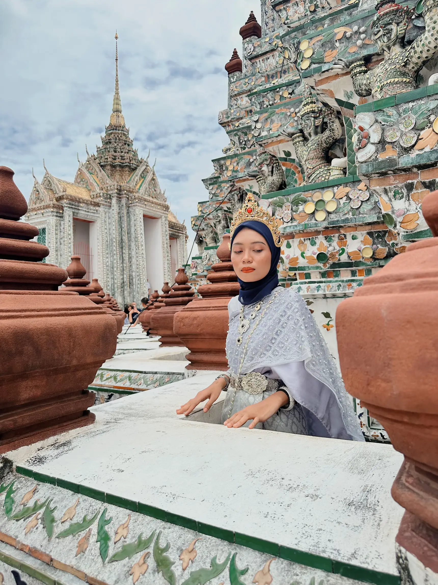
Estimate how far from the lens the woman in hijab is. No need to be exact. about 181 cm
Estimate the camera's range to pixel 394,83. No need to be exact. about 259 cm
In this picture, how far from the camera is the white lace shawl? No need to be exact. about 178 cm
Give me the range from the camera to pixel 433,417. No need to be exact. about 94 cm
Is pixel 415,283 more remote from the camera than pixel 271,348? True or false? false
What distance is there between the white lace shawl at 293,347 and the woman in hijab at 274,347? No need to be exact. about 7 cm
